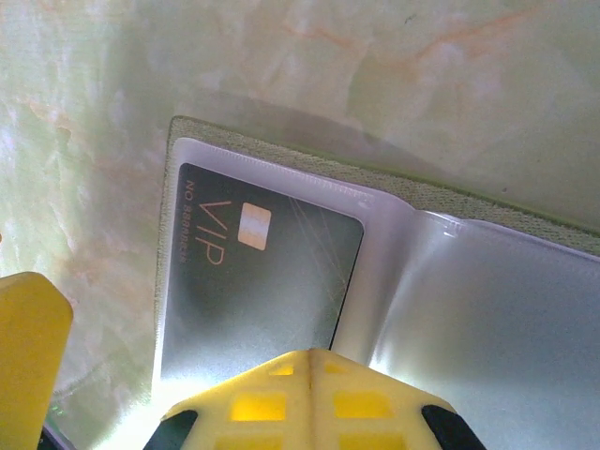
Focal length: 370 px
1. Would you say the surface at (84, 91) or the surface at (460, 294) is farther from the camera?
The surface at (84, 91).
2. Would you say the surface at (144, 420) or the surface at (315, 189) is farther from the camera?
The surface at (144, 420).
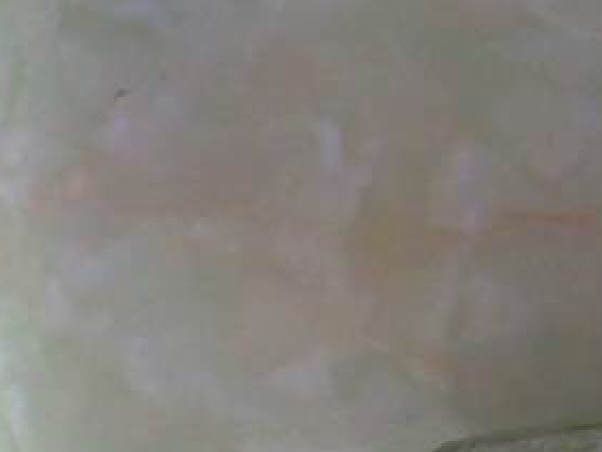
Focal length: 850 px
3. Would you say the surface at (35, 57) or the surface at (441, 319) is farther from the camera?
The surface at (35, 57).
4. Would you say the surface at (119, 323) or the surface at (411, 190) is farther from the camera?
The surface at (119, 323).
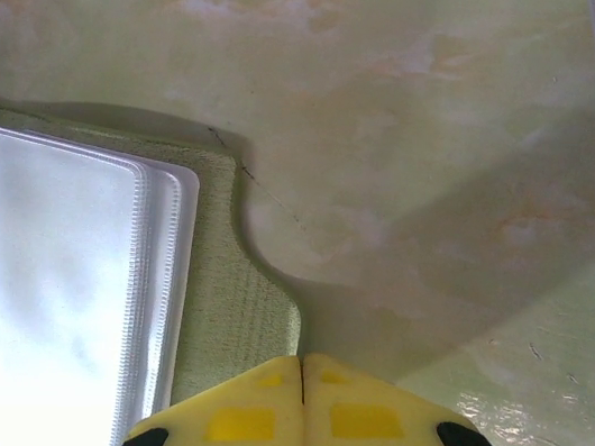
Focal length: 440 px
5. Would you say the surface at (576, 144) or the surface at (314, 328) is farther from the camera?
The surface at (314, 328).
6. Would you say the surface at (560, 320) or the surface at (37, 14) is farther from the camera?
The surface at (37, 14).
